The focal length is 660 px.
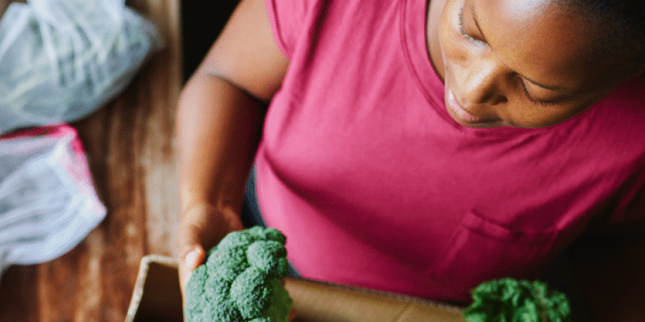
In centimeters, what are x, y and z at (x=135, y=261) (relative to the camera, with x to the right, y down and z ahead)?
(-30, 16, 104)

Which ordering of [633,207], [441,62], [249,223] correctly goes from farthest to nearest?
[249,223] → [633,207] → [441,62]

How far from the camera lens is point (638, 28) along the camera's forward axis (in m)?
0.60

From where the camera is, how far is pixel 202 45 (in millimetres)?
1742

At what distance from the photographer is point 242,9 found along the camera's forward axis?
1.01 metres

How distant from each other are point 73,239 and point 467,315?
1.99ft

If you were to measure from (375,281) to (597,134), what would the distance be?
423 millimetres

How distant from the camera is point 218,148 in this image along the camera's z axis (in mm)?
1024

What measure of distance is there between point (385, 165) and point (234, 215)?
9.1 inches

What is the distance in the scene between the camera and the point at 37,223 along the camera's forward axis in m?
1.03

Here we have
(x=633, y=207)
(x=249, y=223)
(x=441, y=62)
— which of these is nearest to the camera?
(x=441, y=62)

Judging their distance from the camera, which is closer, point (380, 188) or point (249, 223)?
point (380, 188)

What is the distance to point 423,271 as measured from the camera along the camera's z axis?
1.11 metres

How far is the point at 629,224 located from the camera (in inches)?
43.6

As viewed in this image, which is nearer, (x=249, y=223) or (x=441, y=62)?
(x=441, y=62)

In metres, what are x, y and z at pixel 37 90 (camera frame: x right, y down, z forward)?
(-0.48, -0.12, 1.09)

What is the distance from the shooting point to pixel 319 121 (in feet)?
3.14

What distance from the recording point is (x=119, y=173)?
3.57 feet

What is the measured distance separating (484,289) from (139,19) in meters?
0.72

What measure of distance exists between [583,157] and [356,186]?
315 mm

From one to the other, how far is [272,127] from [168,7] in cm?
37

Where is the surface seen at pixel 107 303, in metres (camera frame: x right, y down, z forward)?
(-0.33, 0.22, 1.01)
